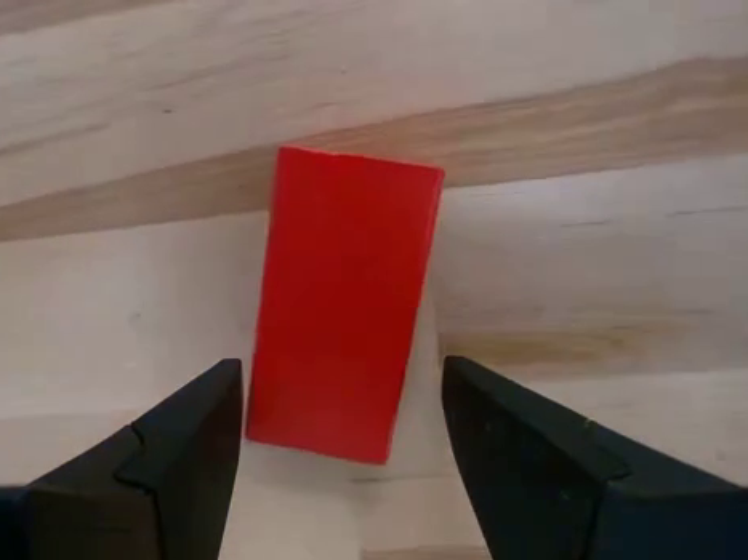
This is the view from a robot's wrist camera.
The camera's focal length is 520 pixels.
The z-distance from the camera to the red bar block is 10.1 centimeters.
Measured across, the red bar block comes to 3.0 centimeters.
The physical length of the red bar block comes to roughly 6.0 centimeters.
